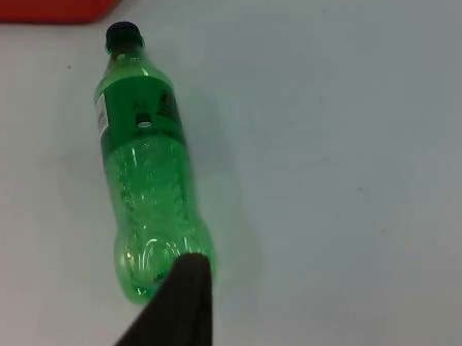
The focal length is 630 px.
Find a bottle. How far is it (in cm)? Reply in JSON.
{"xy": [162, 228], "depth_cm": 36.9}
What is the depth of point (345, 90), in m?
0.524
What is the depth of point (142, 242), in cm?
36.3
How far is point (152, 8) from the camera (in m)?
0.605
